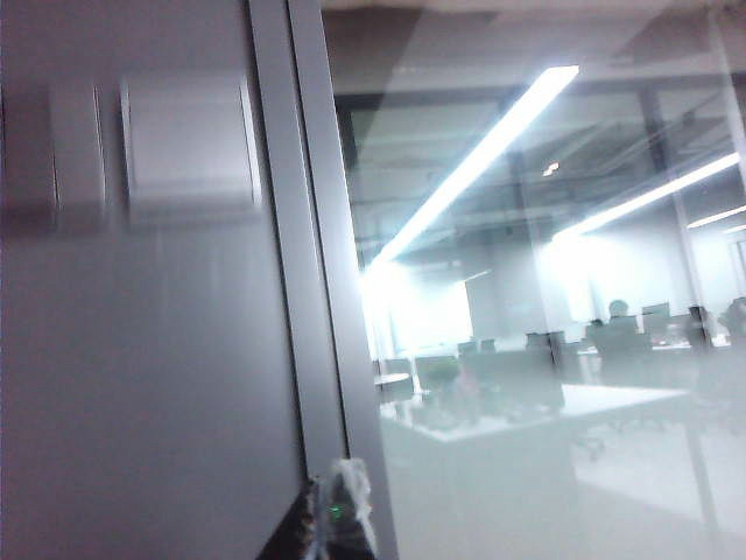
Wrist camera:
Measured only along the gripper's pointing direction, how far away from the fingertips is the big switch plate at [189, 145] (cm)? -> Something like 29.6 cm.
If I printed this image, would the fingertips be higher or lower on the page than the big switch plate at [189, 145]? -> In the image, the fingertips appear lower than the big switch plate at [189, 145].
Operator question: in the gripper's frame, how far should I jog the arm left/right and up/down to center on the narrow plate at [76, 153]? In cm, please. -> Move 19.3 cm left and 2.9 cm down.
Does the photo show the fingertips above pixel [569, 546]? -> Yes.
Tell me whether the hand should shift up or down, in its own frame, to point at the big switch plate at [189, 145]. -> Move down.
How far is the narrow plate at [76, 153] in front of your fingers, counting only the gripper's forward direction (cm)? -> It's 26.9 cm.
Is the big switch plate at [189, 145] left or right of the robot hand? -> From what I can see, left.
